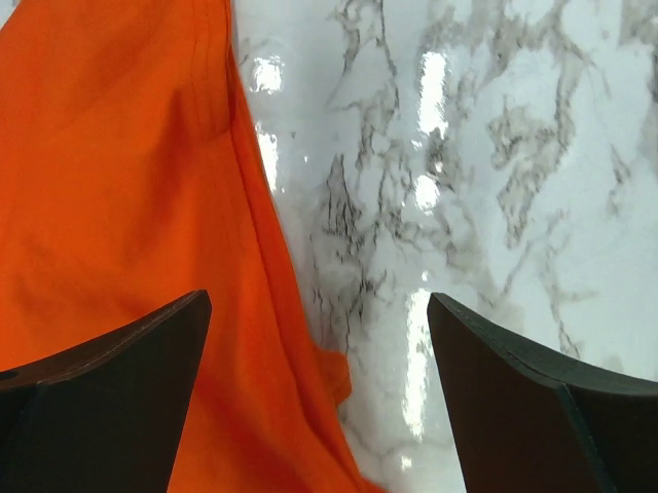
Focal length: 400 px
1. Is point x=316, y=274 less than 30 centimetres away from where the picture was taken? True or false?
true
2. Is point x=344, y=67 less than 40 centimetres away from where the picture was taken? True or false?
true
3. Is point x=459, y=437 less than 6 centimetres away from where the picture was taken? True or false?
false
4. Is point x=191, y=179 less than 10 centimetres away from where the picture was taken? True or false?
false
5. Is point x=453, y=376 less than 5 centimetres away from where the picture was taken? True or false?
false
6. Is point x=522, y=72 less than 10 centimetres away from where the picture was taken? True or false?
false
